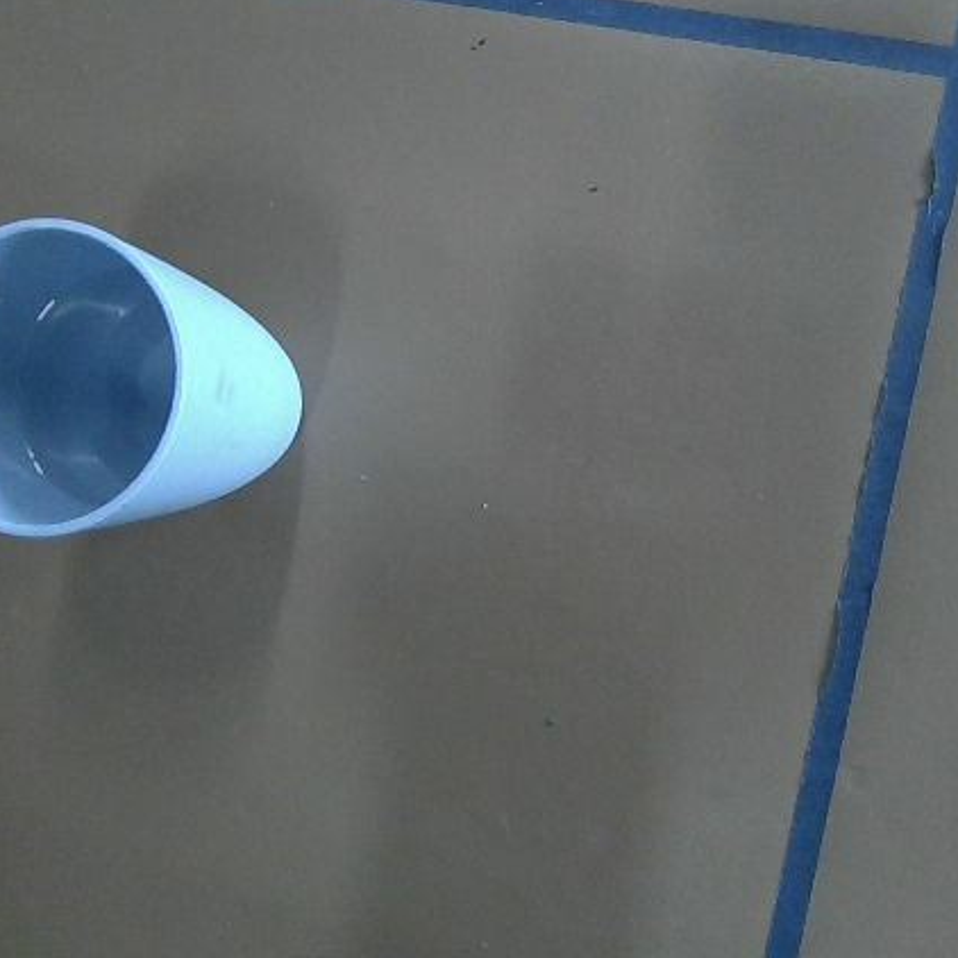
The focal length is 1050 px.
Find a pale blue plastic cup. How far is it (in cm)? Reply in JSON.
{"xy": [85, 389], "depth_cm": 33.1}
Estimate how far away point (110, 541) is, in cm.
36.6
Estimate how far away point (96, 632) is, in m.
0.365
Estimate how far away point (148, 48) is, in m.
0.374
